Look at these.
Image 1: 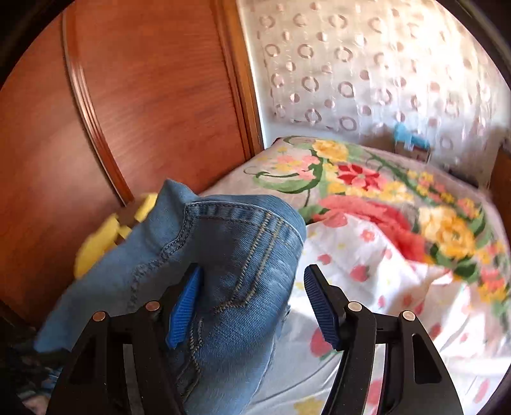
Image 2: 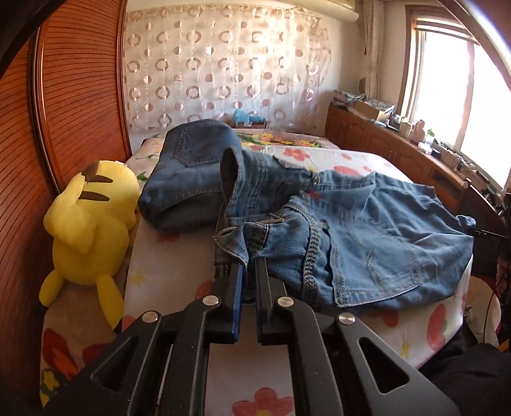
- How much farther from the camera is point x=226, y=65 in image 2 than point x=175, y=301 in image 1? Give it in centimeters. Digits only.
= 139.0
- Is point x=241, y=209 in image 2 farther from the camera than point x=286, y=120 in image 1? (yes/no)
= No.
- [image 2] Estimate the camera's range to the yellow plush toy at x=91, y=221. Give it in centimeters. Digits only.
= 32.6
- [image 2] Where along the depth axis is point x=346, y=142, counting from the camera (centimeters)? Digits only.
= 176.5
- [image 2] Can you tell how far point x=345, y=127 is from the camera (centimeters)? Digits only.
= 173.9
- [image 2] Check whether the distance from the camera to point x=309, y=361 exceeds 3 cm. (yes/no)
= Yes.
